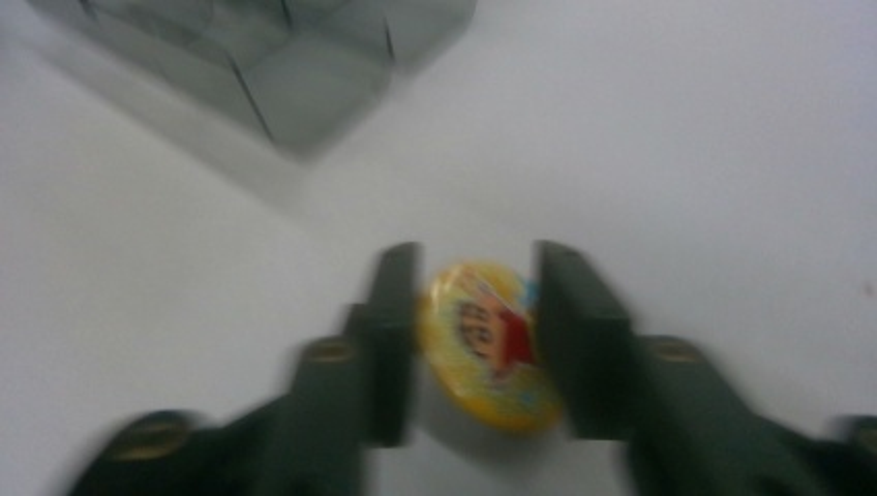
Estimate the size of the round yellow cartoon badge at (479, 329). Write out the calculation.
True span ~ 3.4 cm
Edges: (465, 263), (502, 428)
Apparent span = sqrt((502 - 465)**2 + (428 - 263)**2) = 169 px
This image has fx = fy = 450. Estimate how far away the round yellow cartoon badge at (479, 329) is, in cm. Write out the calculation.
Distance from the camera = focal length * true span / apparent span = 450 * 3.4 / 169 = 9.1 cm
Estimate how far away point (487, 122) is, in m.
0.17
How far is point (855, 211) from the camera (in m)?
0.14
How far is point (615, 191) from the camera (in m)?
0.15
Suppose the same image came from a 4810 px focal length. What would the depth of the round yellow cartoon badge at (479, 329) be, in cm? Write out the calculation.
Distance from the camera = focal length * true span / apparent span = 4810 * 3.4 / 169 = 96.8 cm
